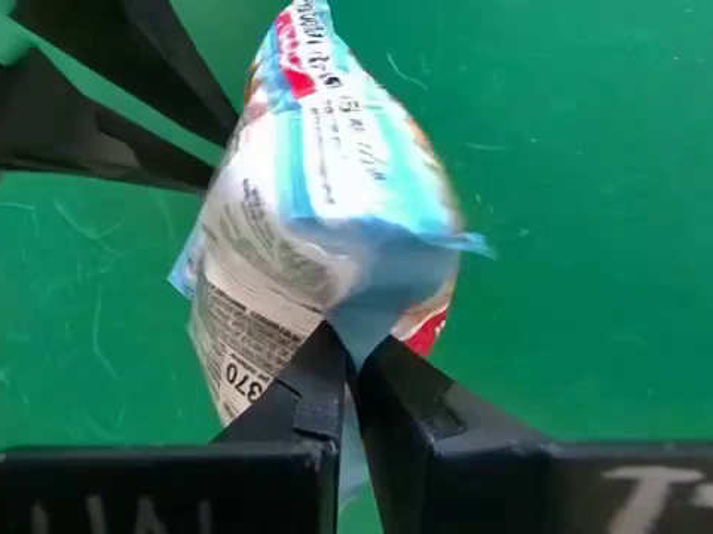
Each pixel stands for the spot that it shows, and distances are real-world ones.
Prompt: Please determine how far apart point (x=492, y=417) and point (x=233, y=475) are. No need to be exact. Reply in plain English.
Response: Estimated: 42mm.

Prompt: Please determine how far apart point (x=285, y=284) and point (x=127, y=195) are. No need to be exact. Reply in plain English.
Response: Estimated: 150mm.

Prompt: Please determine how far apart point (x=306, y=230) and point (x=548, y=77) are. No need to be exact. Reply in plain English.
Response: Estimated: 108mm.

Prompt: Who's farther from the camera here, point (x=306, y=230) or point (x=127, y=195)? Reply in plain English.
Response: Looks like point (x=127, y=195).

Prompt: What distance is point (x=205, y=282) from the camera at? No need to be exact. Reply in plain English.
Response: I'd say 110mm.

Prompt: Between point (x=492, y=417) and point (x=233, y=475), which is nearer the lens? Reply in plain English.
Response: I'd say point (x=233, y=475).

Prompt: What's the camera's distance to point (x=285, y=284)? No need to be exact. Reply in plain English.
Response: Approximately 92mm.

